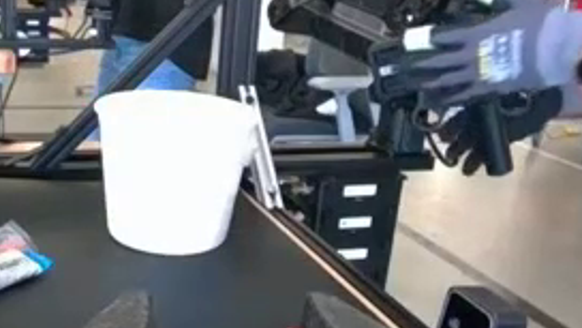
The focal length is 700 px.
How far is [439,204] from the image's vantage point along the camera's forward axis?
3.821 metres

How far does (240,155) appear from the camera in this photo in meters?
0.600

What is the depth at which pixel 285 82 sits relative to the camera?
2646mm

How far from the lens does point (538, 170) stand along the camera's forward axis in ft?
15.338

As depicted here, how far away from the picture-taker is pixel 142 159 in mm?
572

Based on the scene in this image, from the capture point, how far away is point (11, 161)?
2.412ft

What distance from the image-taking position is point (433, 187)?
410.5 cm

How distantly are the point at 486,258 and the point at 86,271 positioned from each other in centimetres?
284.9

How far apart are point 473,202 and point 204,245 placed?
346.6 cm

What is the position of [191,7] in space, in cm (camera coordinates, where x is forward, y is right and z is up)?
(76.5, -11.1, 17.1)

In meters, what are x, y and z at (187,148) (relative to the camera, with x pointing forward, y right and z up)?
(0.568, -0.087, 0.012)

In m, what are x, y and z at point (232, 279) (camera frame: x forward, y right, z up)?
(0.563, -0.049, -0.094)

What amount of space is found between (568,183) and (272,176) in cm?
408.6

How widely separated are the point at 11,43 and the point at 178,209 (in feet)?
4.584

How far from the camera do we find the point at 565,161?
4.948 metres

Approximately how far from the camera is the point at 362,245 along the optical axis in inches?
37.27
